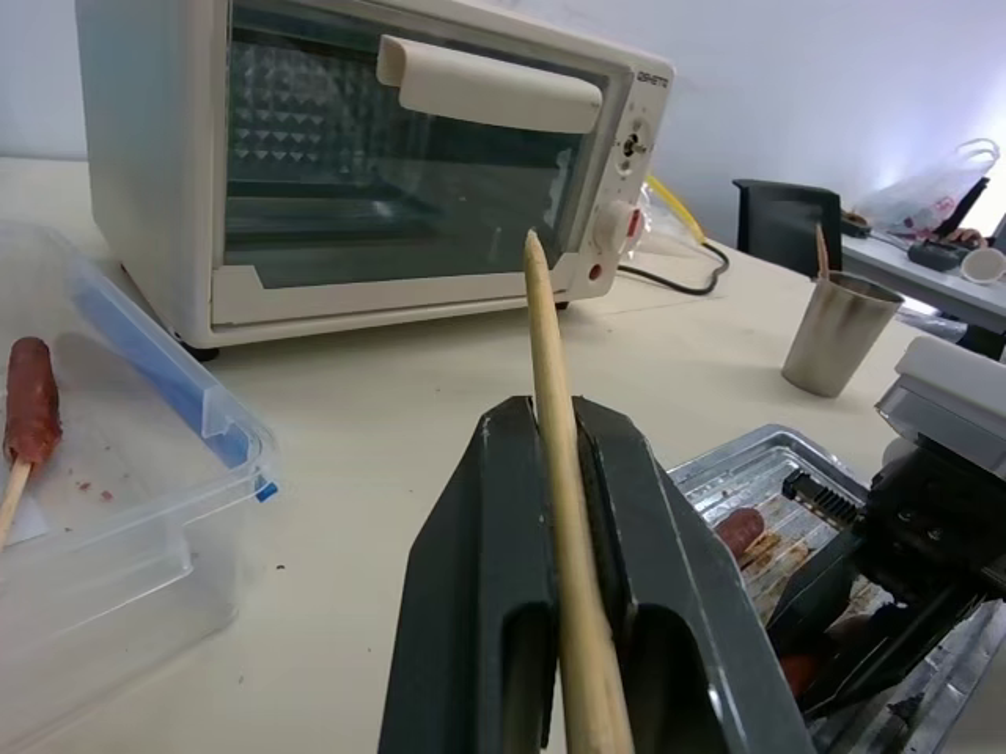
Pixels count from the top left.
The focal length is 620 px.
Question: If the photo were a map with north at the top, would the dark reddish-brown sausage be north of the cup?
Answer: no

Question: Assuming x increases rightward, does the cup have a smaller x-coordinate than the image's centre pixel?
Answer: no

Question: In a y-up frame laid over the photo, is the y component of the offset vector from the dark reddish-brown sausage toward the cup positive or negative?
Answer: positive

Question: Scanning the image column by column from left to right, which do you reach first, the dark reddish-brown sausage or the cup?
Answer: the dark reddish-brown sausage

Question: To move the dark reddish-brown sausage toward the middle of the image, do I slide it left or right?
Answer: right

